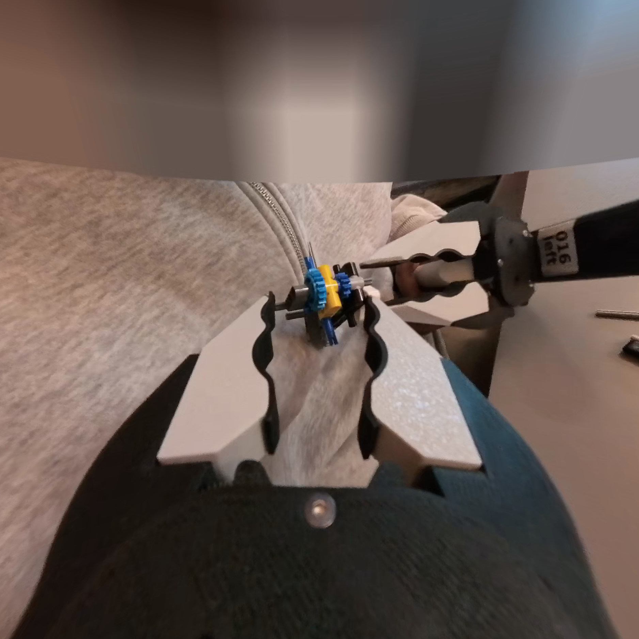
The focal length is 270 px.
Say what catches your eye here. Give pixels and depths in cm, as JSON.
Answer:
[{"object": "thin rod", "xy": [622, 314], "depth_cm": 22.0}]

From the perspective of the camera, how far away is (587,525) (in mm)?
165

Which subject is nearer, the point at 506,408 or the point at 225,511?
the point at 225,511

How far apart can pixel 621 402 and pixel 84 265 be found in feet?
1.07

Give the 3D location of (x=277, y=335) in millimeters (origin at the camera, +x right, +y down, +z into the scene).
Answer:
(-26, 9, 169)

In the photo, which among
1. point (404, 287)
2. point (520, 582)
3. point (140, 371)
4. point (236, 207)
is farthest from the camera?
point (404, 287)

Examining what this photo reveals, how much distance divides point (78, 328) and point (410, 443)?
0.12 meters

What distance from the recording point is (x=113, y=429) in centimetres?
10.5

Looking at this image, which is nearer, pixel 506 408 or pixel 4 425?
pixel 4 425

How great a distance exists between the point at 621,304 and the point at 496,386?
4.80 inches

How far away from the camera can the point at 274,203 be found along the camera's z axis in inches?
6.39

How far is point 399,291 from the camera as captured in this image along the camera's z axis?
0.931ft

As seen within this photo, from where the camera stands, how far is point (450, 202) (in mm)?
551

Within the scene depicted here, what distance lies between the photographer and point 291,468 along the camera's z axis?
17.3 cm

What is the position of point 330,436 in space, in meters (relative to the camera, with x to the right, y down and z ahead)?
(0.008, 0.084, 0.197)

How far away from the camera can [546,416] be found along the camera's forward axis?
0.21 meters

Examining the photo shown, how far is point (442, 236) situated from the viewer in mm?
188

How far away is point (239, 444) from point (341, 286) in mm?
95
